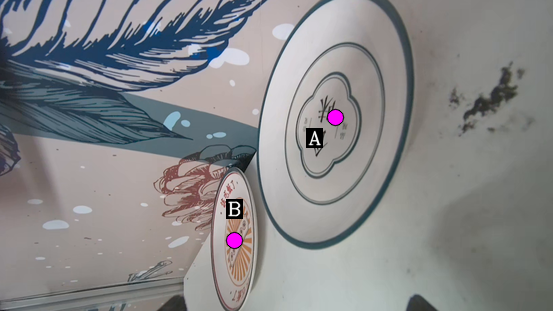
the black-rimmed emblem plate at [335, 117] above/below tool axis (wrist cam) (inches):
1.8 up
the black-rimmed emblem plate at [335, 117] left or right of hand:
right
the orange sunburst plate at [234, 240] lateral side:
left
